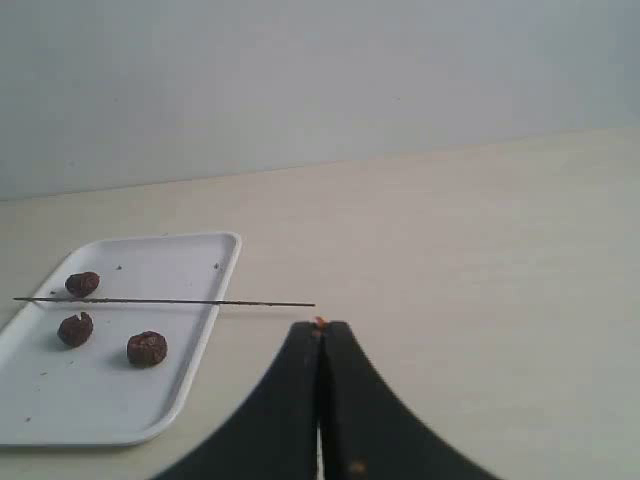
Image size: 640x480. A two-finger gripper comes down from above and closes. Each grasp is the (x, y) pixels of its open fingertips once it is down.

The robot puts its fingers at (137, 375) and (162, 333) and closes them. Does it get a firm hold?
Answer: Yes

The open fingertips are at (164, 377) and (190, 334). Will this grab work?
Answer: No

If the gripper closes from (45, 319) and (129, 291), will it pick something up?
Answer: No

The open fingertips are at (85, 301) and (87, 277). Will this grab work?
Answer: Yes

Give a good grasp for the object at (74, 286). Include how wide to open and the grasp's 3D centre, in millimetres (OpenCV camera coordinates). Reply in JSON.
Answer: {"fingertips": [[81, 309], [89, 270]], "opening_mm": 66, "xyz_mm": [-233, 68, 497]}

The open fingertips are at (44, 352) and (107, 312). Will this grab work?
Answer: Yes

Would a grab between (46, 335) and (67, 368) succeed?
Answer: No

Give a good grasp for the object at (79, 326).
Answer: [[50, 351], [107, 322]]

